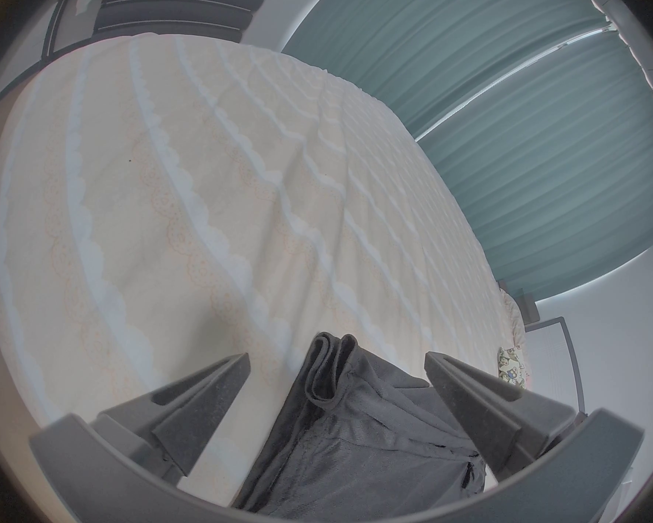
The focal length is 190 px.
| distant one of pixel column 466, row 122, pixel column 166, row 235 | pixel column 466, row 122 |
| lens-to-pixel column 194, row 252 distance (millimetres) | 113 |
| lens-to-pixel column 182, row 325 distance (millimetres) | 93 |
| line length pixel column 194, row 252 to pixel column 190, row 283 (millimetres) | 21 |
